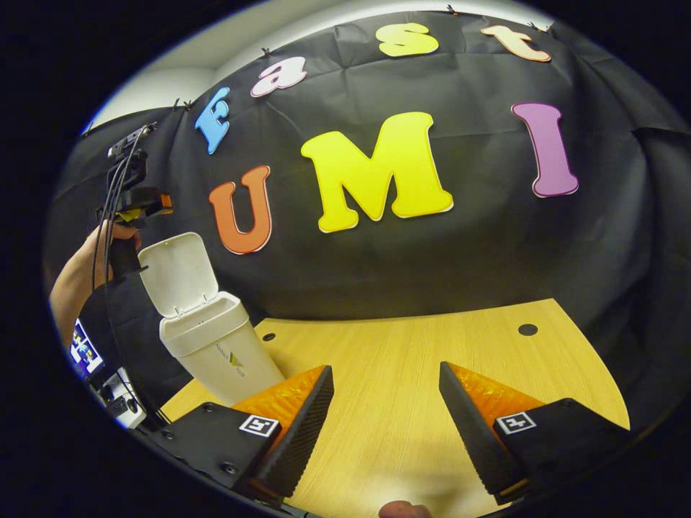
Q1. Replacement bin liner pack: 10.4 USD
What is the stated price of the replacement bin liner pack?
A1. 10.4 USD

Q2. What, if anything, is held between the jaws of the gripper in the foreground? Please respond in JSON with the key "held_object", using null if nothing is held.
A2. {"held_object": null}

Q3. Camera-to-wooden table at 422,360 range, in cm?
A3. 46.7

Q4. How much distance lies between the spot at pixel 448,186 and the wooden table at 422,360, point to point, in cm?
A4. 46.0

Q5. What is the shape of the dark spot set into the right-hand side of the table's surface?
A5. Round

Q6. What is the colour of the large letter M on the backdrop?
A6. Yellow

